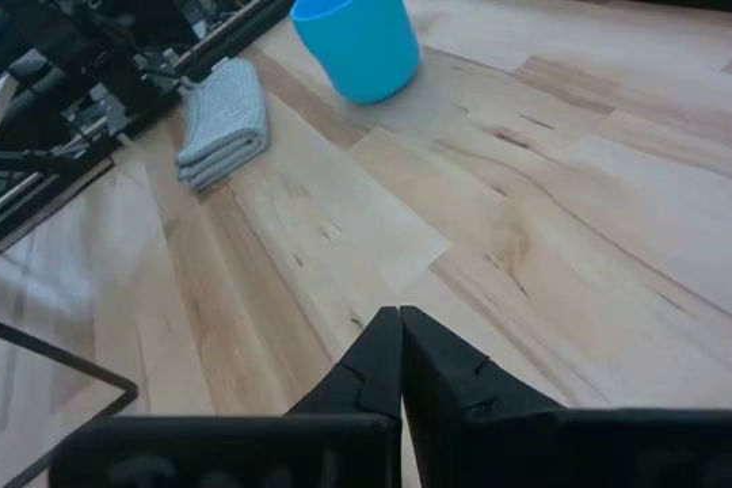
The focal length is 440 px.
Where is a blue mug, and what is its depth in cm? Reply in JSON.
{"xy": [357, 34], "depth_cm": 33.5}
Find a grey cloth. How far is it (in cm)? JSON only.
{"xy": [224, 103], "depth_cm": 50.2}
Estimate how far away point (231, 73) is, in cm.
52.1
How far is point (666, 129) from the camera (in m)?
0.244
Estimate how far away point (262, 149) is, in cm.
43.3
